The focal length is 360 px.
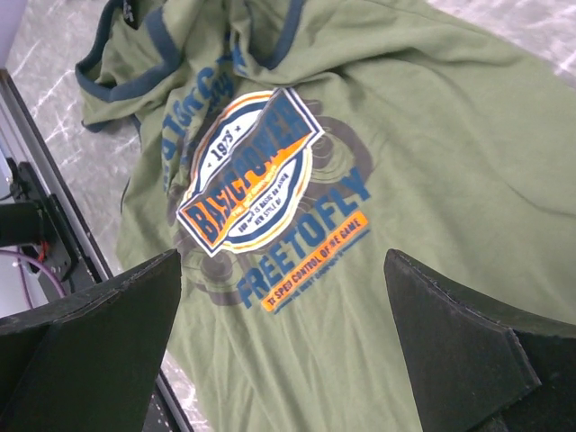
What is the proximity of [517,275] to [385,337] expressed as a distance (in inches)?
4.11

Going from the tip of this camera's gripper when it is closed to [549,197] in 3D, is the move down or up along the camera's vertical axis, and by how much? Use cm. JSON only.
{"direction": "up", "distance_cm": 2.8}

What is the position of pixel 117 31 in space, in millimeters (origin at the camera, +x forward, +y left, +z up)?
(416, 211, 217)

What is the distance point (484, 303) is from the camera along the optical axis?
8.8 cm

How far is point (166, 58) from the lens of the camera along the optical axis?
303mm

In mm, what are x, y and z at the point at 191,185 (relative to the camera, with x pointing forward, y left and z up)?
(368, 108, 29)

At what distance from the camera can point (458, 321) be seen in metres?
0.082

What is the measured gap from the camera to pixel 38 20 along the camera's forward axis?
0.512 metres

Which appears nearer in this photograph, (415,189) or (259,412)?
(415,189)

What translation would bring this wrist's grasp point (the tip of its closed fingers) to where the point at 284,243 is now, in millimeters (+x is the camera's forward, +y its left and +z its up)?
(169, 4, -8)

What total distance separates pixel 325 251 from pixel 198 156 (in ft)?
0.542

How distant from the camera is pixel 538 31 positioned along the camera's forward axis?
0.709 ft

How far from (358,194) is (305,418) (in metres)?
0.210

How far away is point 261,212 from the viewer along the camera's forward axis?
326mm

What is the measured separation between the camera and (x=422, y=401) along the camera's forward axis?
0.107 m

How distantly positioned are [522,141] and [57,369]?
23.4 cm

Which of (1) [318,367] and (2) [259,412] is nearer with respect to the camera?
(1) [318,367]

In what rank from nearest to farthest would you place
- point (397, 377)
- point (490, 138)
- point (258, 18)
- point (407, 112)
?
point (490, 138) < point (407, 112) < point (397, 377) < point (258, 18)

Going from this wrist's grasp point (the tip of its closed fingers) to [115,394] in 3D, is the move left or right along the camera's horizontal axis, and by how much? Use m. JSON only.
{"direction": "left", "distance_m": 0.043}

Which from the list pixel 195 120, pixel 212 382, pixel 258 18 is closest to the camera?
pixel 258 18

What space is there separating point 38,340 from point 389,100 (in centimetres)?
24.7

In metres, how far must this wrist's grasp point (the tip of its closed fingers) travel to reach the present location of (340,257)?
0.149

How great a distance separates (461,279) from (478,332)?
0.191 metres

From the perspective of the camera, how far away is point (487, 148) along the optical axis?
21.0cm

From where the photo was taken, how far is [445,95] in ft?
0.760

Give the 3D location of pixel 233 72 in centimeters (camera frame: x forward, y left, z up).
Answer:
(31.8, 5.6, 12.8)

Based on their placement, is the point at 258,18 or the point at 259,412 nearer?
the point at 258,18
